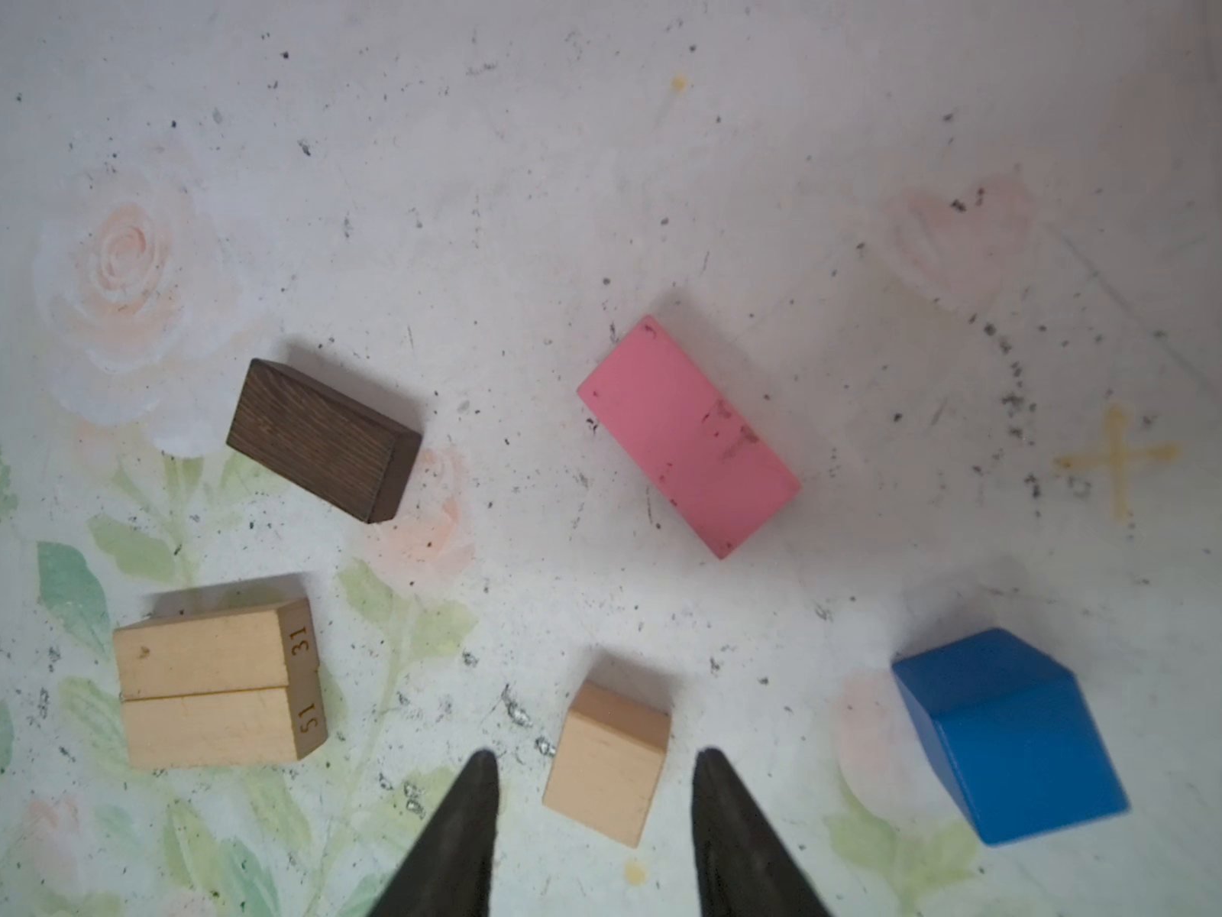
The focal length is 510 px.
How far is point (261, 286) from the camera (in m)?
0.184
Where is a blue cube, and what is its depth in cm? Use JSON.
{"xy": [1010, 734], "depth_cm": 11.2}
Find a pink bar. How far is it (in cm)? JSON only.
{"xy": [690, 436], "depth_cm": 13.8}
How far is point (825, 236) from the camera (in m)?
0.142
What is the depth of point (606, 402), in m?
0.143
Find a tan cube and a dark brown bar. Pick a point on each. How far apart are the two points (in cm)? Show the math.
Tan cube: at (606, 763), depth ~ 14.4 cm
Dark brown bar: at (324, 440), depth ~ 16.4 cm
Difference in the image plane ~ 12.3 cm
Depth difference = 16.4 - 14.4 = 2.0 cm
Straight-line distance = sqrt(difference in the image plane**2 + depth difference**2) = sqrt(12.3**2 + 2.0**2) = 12.5 cm
